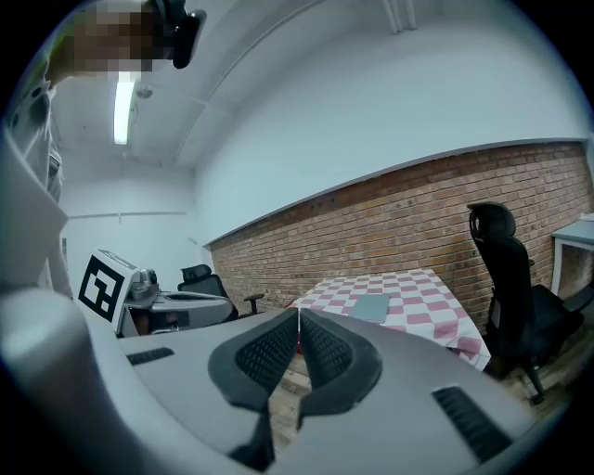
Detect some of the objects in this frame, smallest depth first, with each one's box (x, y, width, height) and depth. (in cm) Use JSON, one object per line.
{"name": "gray rectangular pad", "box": [349, 294, 41, 30], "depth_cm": 51.3}
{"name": "black office chair", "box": [177, 264, 87, 55], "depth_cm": 131.2}

